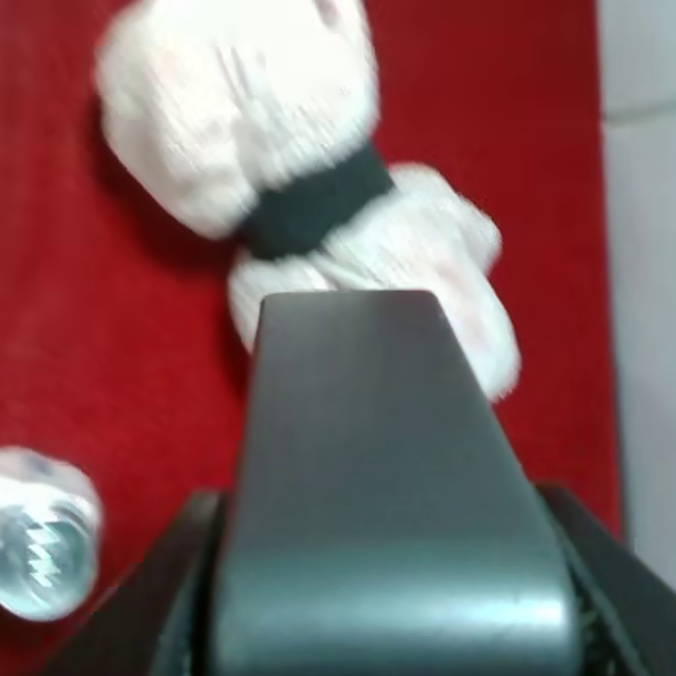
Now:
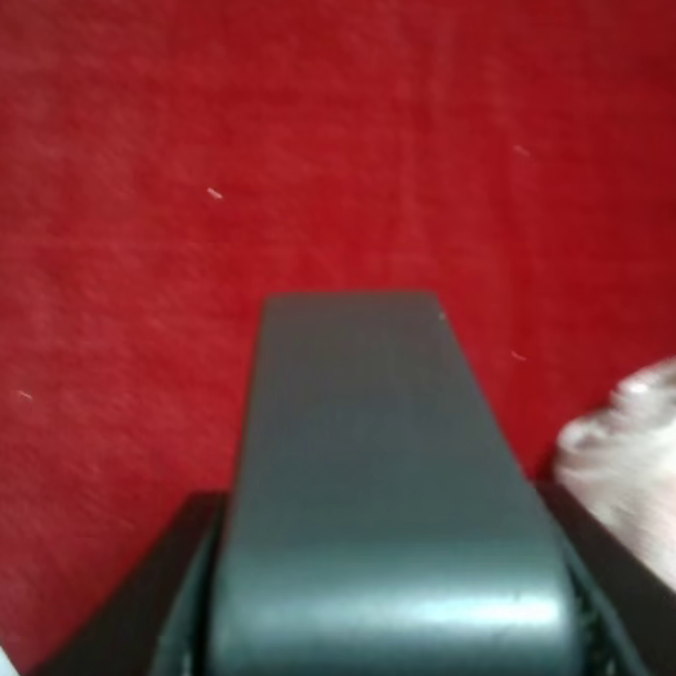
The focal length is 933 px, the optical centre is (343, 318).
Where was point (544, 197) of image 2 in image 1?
out of view
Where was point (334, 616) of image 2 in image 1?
moved
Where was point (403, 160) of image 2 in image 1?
out of view
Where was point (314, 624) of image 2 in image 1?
moved
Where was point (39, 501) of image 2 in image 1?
out of view
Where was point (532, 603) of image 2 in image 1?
moved
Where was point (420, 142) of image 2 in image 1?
out of view
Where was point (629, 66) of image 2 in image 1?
out of view
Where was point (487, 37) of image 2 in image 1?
out of view
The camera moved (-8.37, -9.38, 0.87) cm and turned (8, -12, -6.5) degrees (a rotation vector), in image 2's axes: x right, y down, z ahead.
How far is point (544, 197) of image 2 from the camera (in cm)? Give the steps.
Same point in image 1: out of view, so can't triangulate
Depth by eye: about 37.1 cm
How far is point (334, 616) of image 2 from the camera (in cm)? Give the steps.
Same point in image 1: it moved, so can't triangulate
Depth by eye: about 8.5 cm
